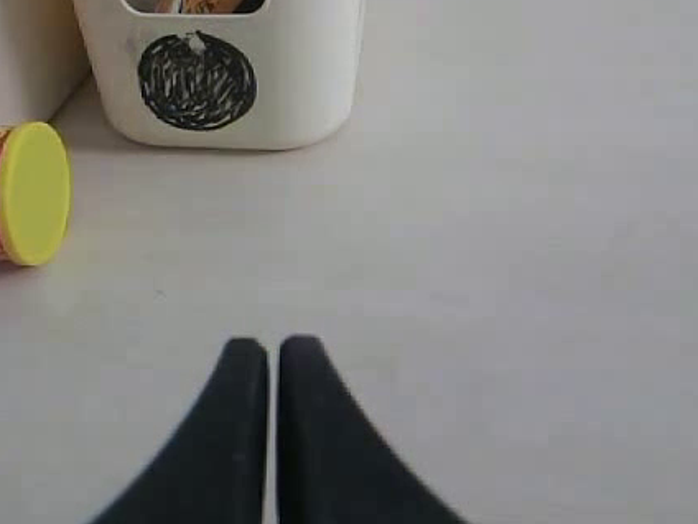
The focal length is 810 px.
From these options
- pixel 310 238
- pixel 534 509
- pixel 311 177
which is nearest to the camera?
pixel 534 509

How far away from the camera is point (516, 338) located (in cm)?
36.8

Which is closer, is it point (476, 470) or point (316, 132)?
point (476, 470)

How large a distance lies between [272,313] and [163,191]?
4.69 inches

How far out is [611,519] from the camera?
0.997 feet

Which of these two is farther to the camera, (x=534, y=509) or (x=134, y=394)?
(x=134, y=394)

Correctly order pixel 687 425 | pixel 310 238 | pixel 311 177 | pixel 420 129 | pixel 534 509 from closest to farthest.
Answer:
pixel 534 509 → pixel 687 425 → pixel 310 238 → pixel 311 177 → pixel 420 129

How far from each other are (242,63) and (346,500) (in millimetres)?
384

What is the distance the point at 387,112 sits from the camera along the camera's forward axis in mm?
513

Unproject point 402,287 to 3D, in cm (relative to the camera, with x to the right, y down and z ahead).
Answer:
(2.5, 1.2, 39.2)

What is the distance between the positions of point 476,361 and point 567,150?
17.5 cm

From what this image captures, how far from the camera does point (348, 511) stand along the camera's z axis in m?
0.076

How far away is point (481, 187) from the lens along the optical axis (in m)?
0.453

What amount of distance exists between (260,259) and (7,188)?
0.413ft

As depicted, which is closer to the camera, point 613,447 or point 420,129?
point 613,447

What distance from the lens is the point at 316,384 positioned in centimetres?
10.2

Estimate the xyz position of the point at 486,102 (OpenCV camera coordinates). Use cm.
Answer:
(8.8, -10.2, 52.1)

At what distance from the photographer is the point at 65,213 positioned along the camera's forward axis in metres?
0.422

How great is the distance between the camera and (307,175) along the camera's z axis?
1.520 ft

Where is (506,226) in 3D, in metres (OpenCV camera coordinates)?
(0.080, -0.019, 0.426)

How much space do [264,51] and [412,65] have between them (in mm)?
163

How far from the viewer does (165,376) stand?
0.351 m

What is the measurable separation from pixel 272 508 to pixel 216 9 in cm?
37.3
